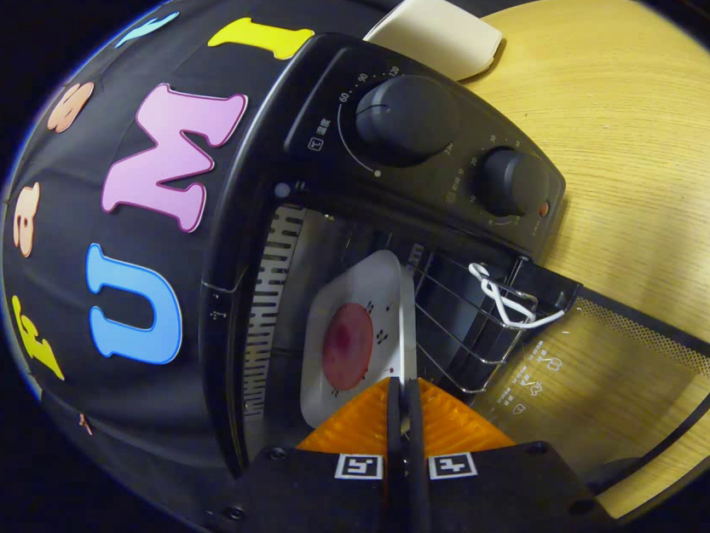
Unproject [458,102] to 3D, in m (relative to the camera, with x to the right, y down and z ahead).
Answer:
(0.039, -0.079, 0.092)

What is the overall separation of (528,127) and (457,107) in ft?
0.62

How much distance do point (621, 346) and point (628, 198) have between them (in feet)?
0.37

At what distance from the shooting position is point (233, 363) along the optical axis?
0.357 ft

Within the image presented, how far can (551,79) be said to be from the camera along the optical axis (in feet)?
0.55

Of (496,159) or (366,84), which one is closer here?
(366,84)

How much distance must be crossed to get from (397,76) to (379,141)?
36 mm

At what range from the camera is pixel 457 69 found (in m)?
0.25

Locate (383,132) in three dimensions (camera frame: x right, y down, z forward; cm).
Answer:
(0.7, -5.0, 8.1)

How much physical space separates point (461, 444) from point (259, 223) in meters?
0.11

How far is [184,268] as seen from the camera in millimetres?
592

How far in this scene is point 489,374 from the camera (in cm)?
14.3

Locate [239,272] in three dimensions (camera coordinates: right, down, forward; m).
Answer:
(-0.042, 0.002, 0.096)

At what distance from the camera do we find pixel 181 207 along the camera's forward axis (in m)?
0.56

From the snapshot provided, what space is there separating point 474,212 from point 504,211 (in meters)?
0.01

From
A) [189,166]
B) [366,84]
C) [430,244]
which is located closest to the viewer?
[366,84]

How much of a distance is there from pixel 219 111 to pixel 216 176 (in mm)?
189

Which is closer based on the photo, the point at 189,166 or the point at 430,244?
the point at 430,244

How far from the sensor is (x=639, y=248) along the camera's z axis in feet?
0.34

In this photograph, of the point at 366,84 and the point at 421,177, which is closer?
the point at 366,84

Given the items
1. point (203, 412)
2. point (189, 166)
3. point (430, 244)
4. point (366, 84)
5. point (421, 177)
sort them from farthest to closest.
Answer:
point (203, 412) > point (189, 166) > point (430, 244) > point (421, 177) > point (366, 84)

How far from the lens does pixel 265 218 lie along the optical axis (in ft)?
0.31

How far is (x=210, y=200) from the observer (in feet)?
1.89
